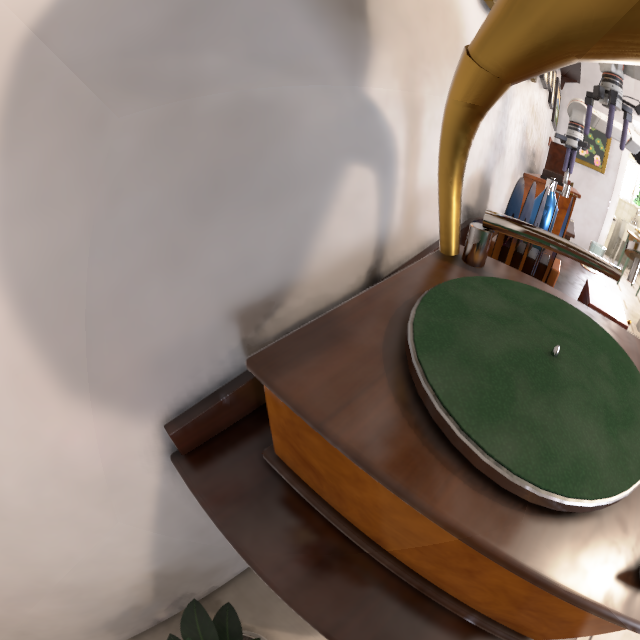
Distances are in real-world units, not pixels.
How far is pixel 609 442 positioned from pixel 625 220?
6.967 m

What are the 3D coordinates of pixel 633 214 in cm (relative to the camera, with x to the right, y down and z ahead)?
(608.6, -204.8, 320.9)

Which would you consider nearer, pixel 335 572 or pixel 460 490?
pixel 460 490

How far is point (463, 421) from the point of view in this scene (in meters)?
0.141

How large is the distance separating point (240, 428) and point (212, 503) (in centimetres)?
9.5

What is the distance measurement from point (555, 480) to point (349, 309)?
0.198 m

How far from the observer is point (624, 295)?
261.1 cm

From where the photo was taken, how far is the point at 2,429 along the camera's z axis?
12.9 cm

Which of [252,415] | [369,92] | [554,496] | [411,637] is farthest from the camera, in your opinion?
[252,415]

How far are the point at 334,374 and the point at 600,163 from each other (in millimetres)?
3495

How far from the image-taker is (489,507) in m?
0.115

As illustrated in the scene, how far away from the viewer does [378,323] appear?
0.236 meters

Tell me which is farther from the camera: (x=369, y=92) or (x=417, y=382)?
(x=369, y=92)

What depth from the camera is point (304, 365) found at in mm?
196

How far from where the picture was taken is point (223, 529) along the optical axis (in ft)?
0.728

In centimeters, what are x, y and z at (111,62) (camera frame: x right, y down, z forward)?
(-12.5, -15.5, 9.9)

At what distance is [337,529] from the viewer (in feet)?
0.753

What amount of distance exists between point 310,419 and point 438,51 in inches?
19.92

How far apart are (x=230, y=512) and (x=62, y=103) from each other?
13.68 inches

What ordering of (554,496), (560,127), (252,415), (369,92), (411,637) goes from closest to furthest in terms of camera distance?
(554,496), (411,637), (369,92), (252,415), (560,127)

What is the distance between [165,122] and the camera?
14.9cm

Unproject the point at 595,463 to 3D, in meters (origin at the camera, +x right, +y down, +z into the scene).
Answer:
(0.162, 0.084, 0.107)

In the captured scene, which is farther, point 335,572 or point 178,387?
point 178,387
